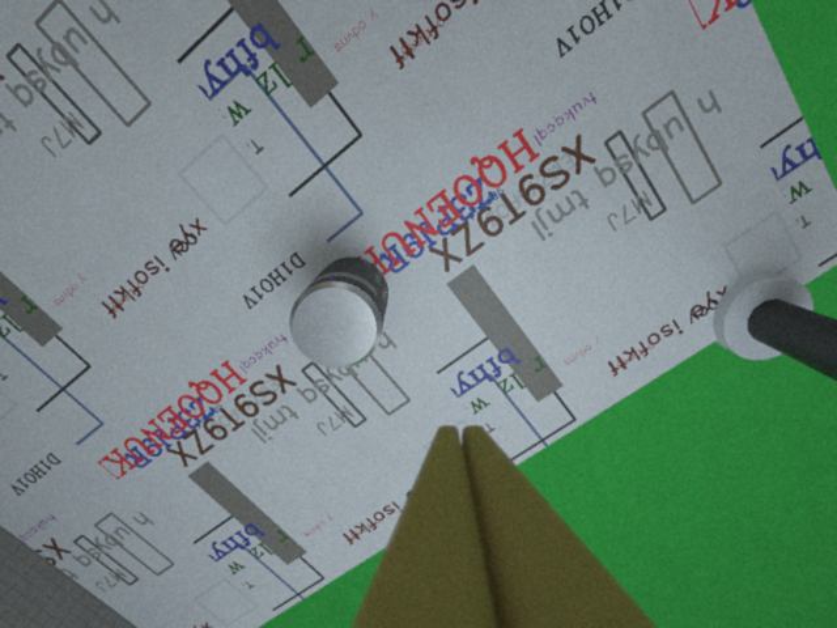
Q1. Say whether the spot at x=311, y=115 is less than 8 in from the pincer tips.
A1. no

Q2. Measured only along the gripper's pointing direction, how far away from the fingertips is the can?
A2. 9.9 in

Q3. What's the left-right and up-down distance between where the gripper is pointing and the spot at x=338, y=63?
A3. left 3.0 in and up 6.2 in

